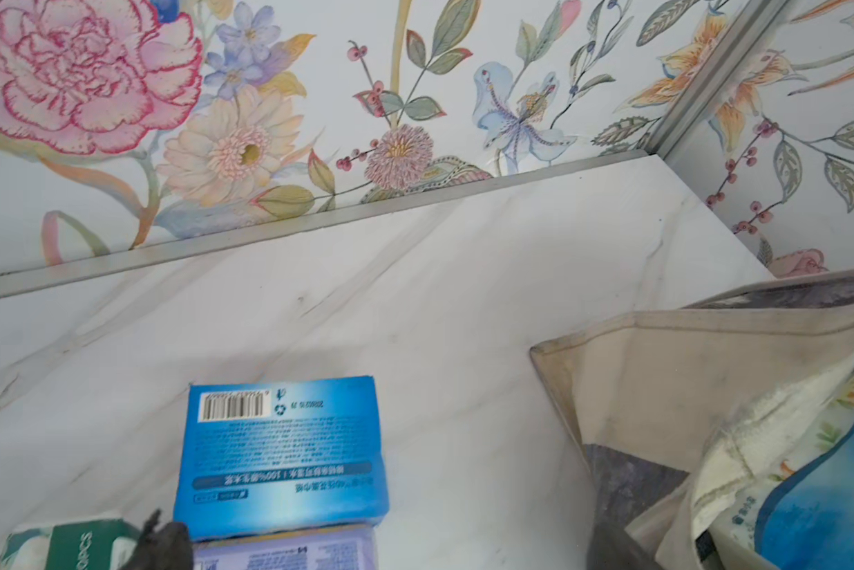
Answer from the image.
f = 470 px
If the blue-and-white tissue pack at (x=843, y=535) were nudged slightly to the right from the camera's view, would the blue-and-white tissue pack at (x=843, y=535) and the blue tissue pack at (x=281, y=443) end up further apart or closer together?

Further apart

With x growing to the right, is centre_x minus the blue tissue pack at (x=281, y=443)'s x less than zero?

No

